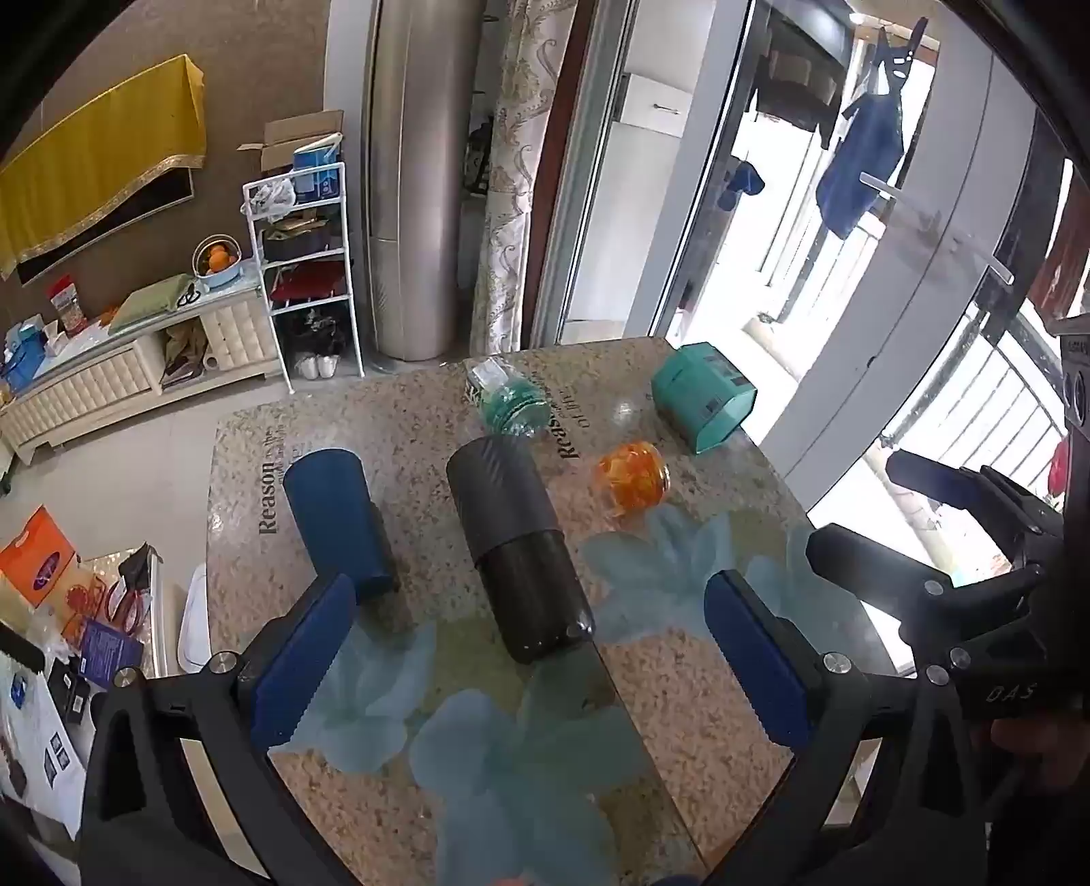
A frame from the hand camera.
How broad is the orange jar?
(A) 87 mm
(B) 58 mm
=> B
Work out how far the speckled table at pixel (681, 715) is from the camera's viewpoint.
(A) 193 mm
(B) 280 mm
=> B
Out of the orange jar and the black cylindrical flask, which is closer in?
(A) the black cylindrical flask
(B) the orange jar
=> A
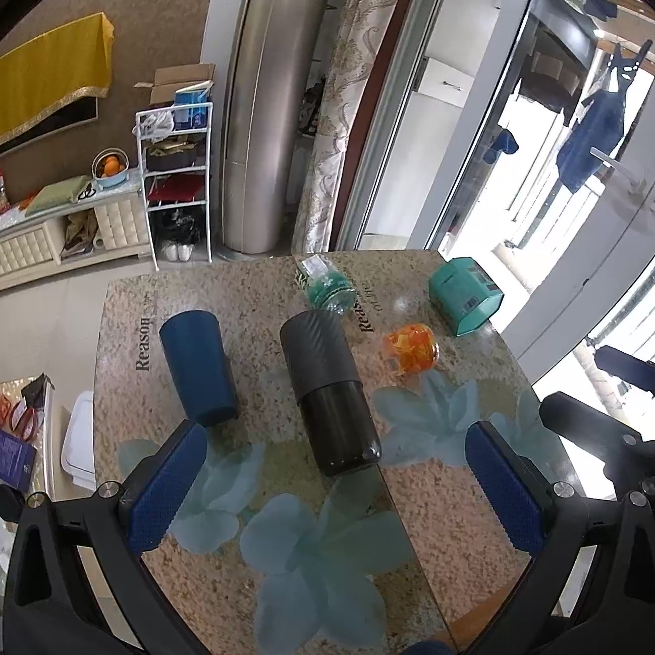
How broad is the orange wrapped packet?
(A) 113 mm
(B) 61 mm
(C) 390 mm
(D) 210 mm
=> B
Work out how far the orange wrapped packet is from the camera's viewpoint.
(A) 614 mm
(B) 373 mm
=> B
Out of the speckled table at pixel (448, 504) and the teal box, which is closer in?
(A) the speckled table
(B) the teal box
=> A
